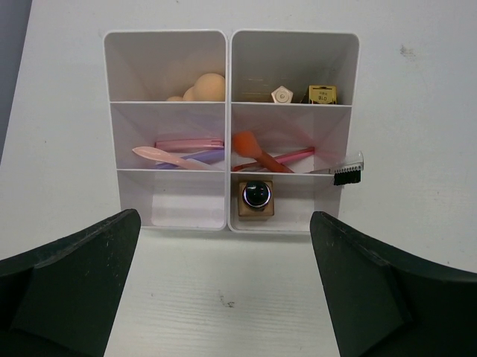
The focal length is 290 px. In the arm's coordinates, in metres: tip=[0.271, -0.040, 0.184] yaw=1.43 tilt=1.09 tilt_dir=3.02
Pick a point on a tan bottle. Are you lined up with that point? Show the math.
Tan bottle: at (256, 199)
Going straight down, the gripper lands at: (232, 227)
Gap right in the picture ≈ 0.019 m
Gap up in the picture ≈ 0.021 m
Picture right, in the arm's axes = (cos(yaw), sin(yaw)) = (cos(1.43), sin(1.43)) = (0.140, 0.990)
Picture up, in the arm's axes = (-sin(yaw), cos(yaw)) = (-0.990, 0.140)
Move = gap right × picture right + gap up × picture up = 0.019 × (0.140, 0.990) + 0.021 × (-0.990, 0.140) = (-0.018, 0.022) m
Target = tip + move = (0.271, -0.040) + (-0.018, 0.022) = (0.253, -0.018) m
Length of the move = √((-0.018)² + 0.022²) = 0.028 m
Lined up (within 0.02 m)? 0.028 ≥ 0.02, so no
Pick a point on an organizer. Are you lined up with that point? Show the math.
Organizer: at (226, 97)
Going straight down, the gripper lands at: (232, 227)
Gap right in the picture ≈ -0.003 m
Gap up in the picture ≈ 0.094 m
Picture right, in the arm's axes = (cos(yaw), sin(yaw)) = (cos(1.43), sin(1.43)) = (0.140, 0.990)
Picture up, in the arm's axes = (-sin(yaw), cos(yaw)) = (-0.990, 0.140)
Move = gap right × picture right + gap up × picture up = -0.003 × (0.140, 0.990) + 0.094 × (-0.990, 0.140) = (-0.093, 0.010) m
Target = tip + move = (0.271, -0.040) + (-0.093, 0.010) = (0.178, -0.030) m
Length of the move = √((-0.093)² + 0.010²) = 0.094 m
Lined up (within 0.02 m)? 0.094 ≥ 0.02, so no
